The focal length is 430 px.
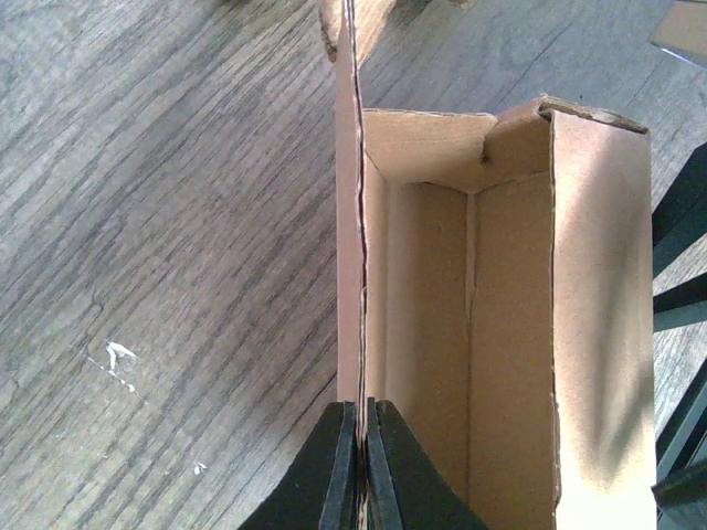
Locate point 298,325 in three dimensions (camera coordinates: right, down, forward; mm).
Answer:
(-28, 27, 207)

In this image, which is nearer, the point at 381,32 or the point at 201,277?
the point at 201,277

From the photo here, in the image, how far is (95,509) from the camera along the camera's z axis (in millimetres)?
184

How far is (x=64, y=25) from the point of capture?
19.0cm

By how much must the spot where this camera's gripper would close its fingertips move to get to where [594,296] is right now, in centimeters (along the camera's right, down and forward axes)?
(7.2, -2.6, 3.6)

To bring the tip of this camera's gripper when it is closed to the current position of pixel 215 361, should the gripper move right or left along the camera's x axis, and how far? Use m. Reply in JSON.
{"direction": "left", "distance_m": 0.066}

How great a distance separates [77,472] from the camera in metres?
0.183

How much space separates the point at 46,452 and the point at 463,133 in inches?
8.31

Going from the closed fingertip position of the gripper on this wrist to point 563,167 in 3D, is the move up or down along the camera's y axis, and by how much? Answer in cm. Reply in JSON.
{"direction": "up", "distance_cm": 6.5}

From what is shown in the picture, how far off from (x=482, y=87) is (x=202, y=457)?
233mm

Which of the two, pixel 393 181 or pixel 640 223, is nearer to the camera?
pixel 640 223

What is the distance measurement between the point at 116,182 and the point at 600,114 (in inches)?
7.59

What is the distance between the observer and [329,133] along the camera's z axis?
214 millimetres

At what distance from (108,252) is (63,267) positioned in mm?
19

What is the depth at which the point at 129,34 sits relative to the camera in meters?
0.195

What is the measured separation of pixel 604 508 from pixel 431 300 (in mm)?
99

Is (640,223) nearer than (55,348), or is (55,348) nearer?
(640,223)

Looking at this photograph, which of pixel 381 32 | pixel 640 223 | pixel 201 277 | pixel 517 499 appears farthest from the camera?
pixel 381 32

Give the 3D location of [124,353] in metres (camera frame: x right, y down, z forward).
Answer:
(-0.103, 0.038, 0.189)

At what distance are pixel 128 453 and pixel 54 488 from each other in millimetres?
31

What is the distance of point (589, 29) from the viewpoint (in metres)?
0.250

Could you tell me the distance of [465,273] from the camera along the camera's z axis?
20.2 centimetres

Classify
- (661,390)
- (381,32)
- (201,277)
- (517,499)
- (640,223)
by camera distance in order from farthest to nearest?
(661,390), (381,32), (201,277), (517,499), (640,223)

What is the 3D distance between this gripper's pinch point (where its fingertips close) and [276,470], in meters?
0.128

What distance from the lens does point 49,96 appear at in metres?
0.187

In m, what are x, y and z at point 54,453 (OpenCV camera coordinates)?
(-0.129, 0.078, 0.182)

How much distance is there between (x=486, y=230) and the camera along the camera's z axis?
194 mm
